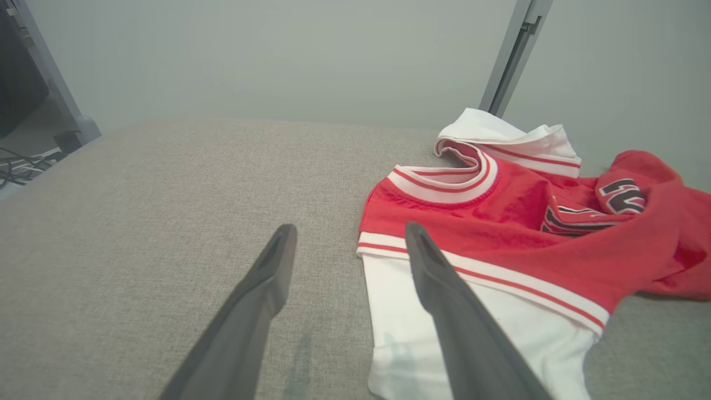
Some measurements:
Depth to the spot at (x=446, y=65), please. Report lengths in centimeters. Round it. The depth is 58 centimeters.
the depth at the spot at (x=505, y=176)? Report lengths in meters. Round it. 0.23 meters or so.
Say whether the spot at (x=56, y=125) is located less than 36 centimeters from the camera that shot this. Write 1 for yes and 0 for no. 0
